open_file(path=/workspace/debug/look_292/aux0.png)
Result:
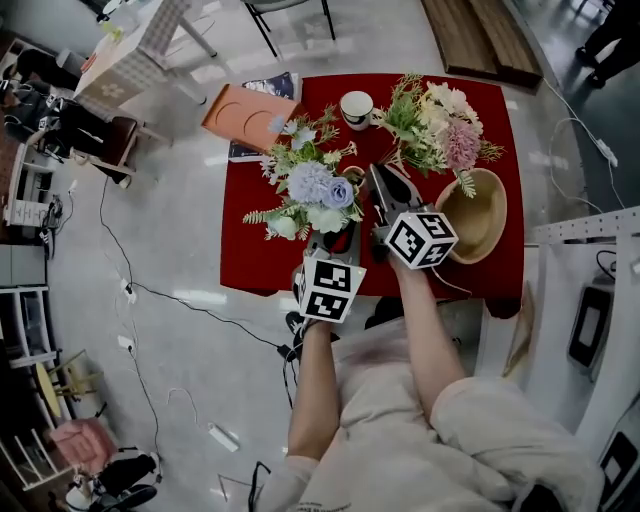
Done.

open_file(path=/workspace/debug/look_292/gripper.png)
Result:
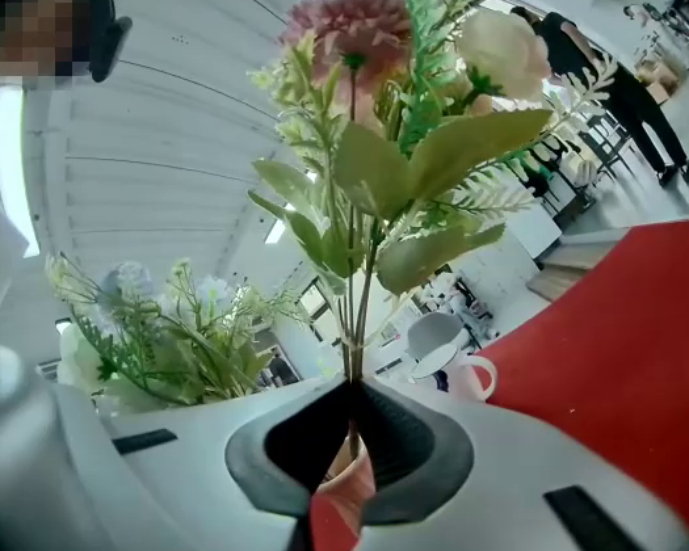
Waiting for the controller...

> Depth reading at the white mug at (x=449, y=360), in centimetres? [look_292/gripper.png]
21.8
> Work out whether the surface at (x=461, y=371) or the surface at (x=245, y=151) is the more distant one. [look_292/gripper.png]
surface at (x=245, y=151)
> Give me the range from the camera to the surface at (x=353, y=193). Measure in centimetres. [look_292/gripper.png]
9.4
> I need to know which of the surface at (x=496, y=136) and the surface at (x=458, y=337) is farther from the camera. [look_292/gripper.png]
surface at (x=458, y=337)
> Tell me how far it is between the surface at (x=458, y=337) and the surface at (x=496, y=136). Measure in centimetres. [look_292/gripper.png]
151.4
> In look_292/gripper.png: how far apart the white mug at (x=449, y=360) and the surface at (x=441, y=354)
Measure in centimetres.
2.8
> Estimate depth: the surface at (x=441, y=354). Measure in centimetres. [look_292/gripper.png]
24.6
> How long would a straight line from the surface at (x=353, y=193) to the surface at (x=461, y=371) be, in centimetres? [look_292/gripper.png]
24.5
